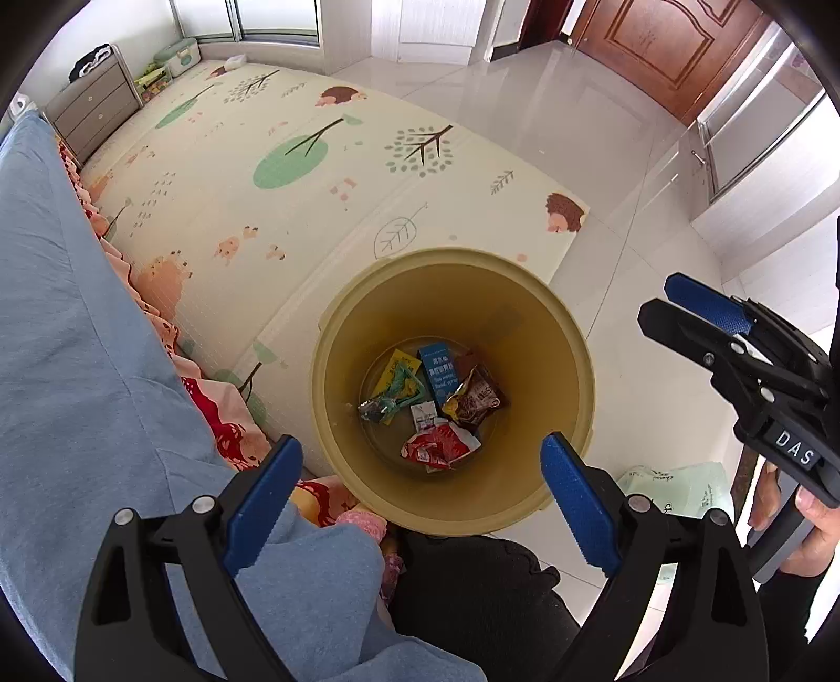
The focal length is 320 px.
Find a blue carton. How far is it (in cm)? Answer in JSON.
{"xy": [439, 368], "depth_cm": 52.0}
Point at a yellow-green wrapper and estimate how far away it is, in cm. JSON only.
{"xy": [397, 383], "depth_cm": 50.3}
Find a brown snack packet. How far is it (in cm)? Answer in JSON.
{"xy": [475, 402], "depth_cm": 49.9}
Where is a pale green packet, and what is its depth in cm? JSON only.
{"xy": [678, 488], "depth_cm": 44.6}
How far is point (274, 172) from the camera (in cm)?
64.0
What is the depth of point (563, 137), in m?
0.807
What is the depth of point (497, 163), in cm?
71.3
